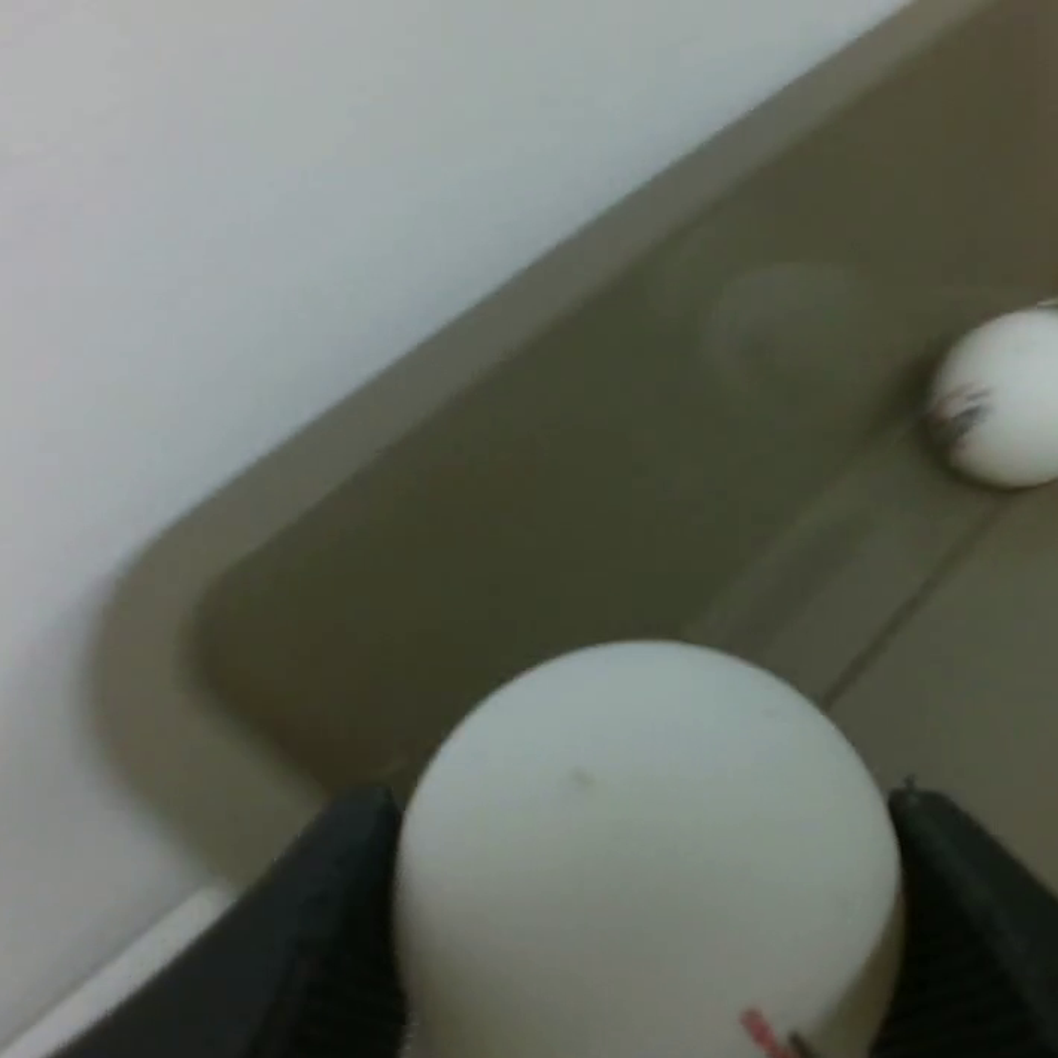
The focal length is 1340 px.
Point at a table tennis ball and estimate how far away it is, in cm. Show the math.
Position in the image: (650, 854)
Opposite edges: (398, 857), (896, 857)
Apparent size = 896 - 398 = 498 px
True size: about 3.7 cm
Distance from the camera = focal length * true size / apparent size = 1340 * 3.7 / 498 = 10.0 cm
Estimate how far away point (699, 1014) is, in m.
0.089
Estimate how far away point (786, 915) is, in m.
0.095
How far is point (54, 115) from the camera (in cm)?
17.3
